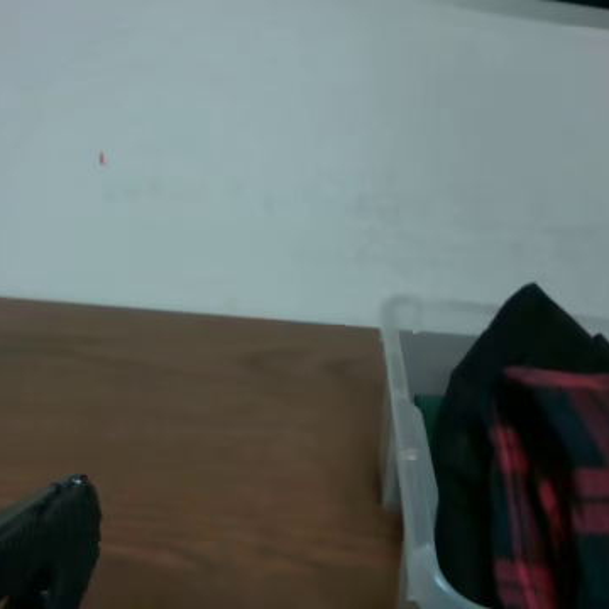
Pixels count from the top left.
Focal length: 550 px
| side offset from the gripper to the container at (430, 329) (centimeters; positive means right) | 6.3 |
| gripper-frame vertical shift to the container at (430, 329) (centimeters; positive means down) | 13.1 |
